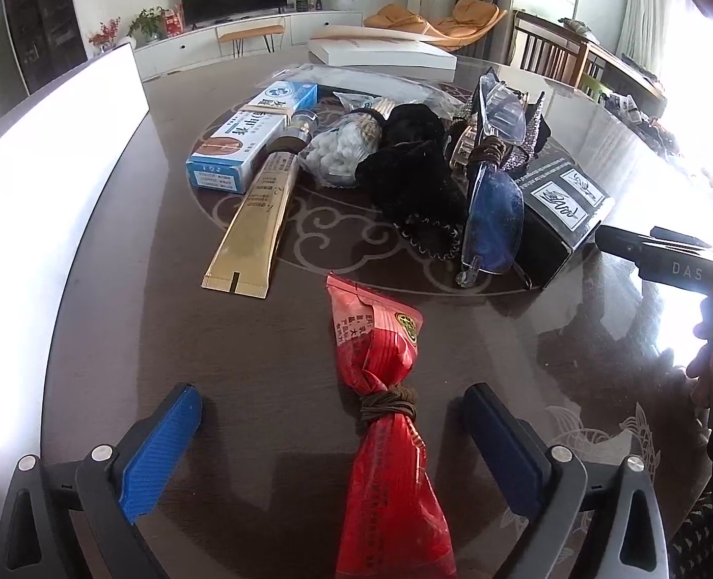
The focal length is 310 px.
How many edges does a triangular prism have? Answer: Nine edges
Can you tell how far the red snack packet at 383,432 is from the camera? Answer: 3.4 in
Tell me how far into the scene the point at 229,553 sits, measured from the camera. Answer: 3.0 in
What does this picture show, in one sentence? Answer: It shows a gripper's view of a red wrapped packet on a dark glossy table, with a group of small household items behind it.
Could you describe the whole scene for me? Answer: A gripper with two dark fingers reaches over a shiny dark brown table, with a red packet tied around its middle between them. Farther back on the table is a cluster of items including a gold tube, small boxes, glasses and a black pouch-like item. Behind the table there is a white cabinet with plants on it, a tan chair and a bright window area on the right.
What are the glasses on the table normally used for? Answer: Glasses are normally worn over the eyes to help someone see better or to protect their eyes.
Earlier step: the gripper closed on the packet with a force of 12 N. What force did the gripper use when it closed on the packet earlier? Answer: 12 N
